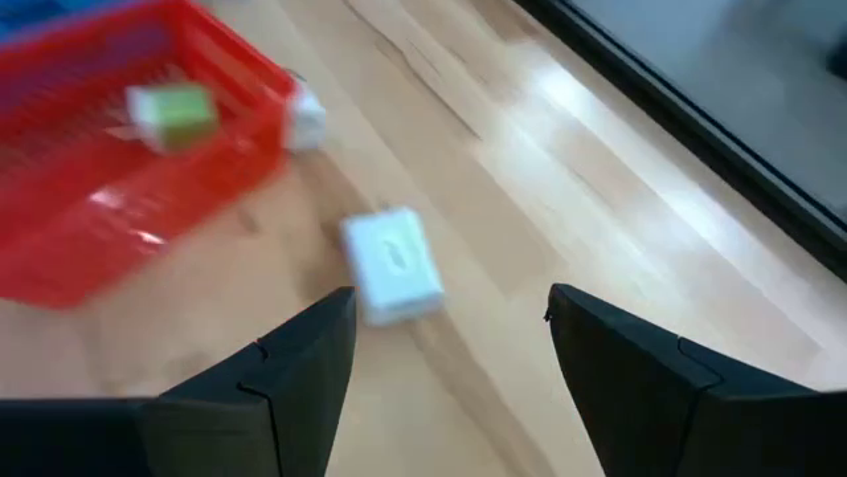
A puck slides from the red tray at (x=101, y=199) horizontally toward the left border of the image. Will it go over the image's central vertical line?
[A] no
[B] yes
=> A
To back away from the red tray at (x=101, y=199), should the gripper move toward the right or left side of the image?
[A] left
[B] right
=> B
